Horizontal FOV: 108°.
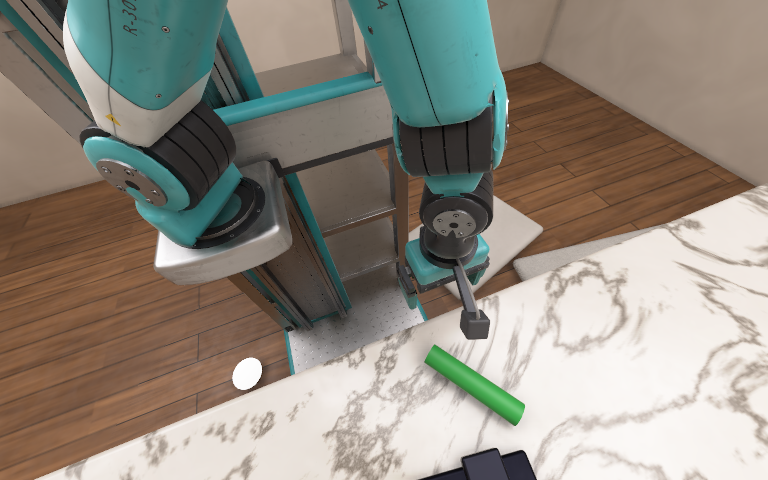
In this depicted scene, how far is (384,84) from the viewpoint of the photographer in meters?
0.186

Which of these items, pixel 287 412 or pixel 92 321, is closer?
pixel 287 412

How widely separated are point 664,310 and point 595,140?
1.877 metres

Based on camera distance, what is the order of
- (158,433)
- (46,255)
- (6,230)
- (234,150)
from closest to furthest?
(234,150) → (158,433) → (46,255) → (6,230)

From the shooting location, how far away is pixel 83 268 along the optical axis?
5.135 feet

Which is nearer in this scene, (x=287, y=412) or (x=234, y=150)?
(x=234, y=150)

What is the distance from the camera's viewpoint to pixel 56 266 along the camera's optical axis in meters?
1.587

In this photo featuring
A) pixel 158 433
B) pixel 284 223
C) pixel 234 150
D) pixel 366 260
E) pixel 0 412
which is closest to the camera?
pixel 234 150

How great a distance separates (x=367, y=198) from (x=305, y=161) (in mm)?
330

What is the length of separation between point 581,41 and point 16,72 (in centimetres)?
300.5

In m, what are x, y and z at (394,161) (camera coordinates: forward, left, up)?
(0.656, -0.024, 0.183)

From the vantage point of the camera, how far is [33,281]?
1.538 m

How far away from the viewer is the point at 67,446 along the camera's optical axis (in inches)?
42.18

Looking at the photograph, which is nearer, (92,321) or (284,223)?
(284,223)

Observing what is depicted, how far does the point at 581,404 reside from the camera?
1.305 feet

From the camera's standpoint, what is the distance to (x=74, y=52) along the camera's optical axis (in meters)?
0.193

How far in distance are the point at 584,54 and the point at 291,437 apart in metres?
3.002

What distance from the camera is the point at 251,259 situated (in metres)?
0.379

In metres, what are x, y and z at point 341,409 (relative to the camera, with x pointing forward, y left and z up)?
(0.416, 0.063, -0.250)

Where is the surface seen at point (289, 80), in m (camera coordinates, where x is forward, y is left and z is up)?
(0.714, 0.239, 0.404)

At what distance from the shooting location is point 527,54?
247.5 centimetres

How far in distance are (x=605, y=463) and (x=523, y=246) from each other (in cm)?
114.2

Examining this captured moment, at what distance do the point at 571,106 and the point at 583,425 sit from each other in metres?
2.441
